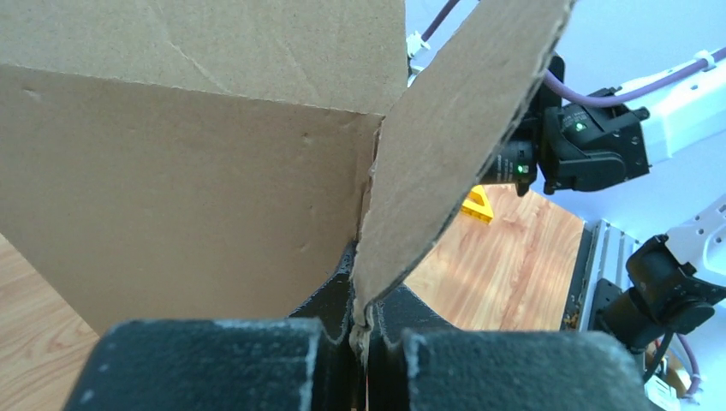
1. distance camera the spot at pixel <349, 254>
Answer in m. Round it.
0.13 m
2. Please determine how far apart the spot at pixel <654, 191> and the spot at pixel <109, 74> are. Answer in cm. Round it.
83 cm
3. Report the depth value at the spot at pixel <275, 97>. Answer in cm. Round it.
12 cm
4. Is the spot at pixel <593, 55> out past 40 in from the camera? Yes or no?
no
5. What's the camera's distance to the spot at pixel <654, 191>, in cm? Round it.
68 cm
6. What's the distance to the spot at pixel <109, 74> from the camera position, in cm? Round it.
13 cm
